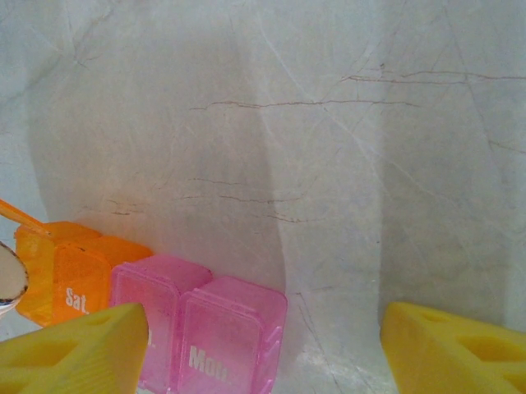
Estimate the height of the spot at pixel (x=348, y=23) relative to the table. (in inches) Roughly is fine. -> 0
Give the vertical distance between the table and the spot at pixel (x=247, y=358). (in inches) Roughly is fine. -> 1
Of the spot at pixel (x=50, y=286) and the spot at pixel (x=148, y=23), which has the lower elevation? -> spot at pixel (x=148, y=23)
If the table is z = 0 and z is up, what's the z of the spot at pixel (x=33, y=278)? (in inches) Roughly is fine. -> 1
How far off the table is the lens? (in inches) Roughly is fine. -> 4
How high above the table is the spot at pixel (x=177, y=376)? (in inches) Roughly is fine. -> 1
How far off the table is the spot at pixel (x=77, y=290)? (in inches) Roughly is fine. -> 1
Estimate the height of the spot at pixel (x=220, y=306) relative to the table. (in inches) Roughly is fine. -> 1
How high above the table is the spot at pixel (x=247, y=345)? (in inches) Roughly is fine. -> 1
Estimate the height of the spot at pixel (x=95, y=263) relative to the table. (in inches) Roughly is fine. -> 1
